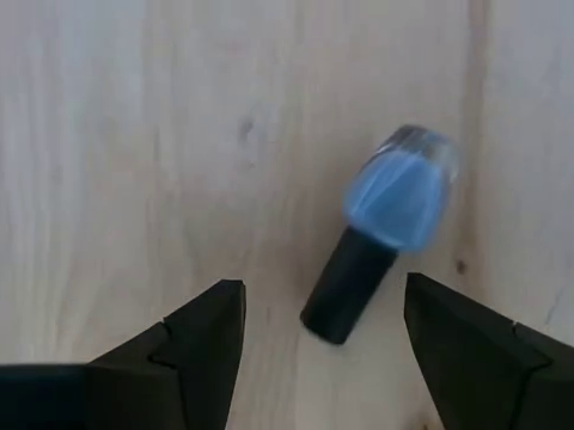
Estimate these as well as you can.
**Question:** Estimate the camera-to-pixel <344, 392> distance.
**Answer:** 4.9 inches

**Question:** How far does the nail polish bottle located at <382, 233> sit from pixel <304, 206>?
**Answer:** 1.0 inches

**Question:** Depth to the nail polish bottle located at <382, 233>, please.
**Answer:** 4.0 inches

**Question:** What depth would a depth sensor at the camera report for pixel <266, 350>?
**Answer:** 4.9 inches

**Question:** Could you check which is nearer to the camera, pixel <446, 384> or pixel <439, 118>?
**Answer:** pixel <446, 384>

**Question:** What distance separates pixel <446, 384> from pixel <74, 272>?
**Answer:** 4.5 inches

